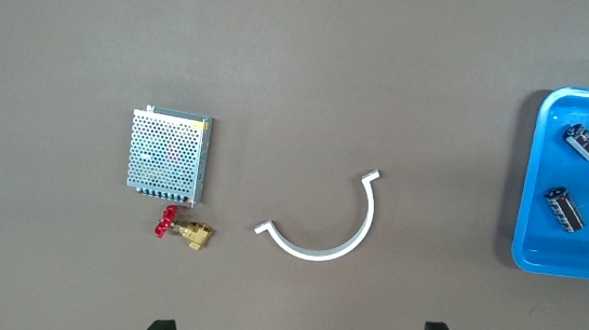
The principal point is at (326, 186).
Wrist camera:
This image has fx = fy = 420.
How many cm is the white curved strip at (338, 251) from the camera along each axis? The axes are x forward, y right, z down; give signed x, y, z.
Answer: (61.3, 1.8, 9.5)
